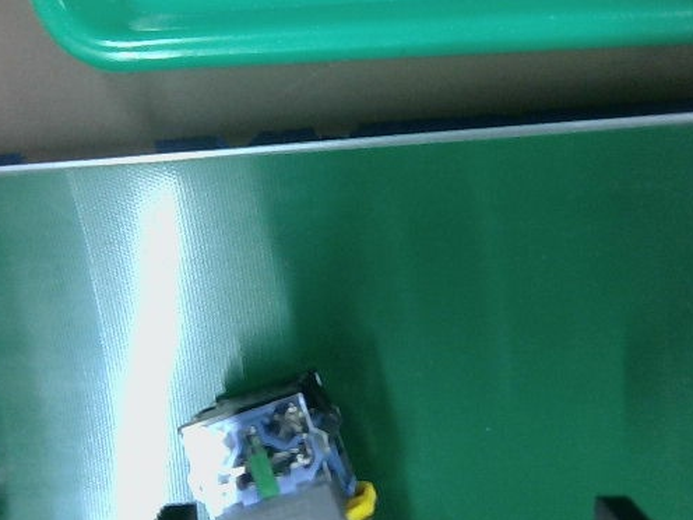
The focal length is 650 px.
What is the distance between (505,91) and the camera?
0.227 metres

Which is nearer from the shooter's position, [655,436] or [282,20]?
[655,436]

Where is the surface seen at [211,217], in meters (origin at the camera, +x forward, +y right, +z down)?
(0.174, -0.036, -0.011)

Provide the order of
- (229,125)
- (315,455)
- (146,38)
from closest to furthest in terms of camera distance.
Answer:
(315,455) < (146,38) < (229,125)

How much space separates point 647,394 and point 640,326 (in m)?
0.020

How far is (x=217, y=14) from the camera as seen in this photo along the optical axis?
0.739ft

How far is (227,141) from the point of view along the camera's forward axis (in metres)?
0.236

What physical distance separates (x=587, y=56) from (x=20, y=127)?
0.205 m

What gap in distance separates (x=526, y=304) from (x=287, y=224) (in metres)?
0.067

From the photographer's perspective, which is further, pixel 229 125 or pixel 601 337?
pixel 229 125

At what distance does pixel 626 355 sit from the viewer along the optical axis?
0.569ft

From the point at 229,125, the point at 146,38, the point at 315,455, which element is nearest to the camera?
the point at 315,455

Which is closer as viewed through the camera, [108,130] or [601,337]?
[601,337]

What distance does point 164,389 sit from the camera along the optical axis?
0.183m

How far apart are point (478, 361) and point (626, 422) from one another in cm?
4.5

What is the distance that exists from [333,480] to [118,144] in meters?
0.147

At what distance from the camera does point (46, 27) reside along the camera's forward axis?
0.208 m

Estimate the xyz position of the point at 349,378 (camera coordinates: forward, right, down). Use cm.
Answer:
(17.9, 0.1, 3.3)

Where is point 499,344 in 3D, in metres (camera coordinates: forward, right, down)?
(0.175, 0.042, 0.023)

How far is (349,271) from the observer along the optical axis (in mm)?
174

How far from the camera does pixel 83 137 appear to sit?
23.9 cm

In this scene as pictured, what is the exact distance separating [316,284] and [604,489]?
0.100 m

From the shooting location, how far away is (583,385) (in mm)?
176
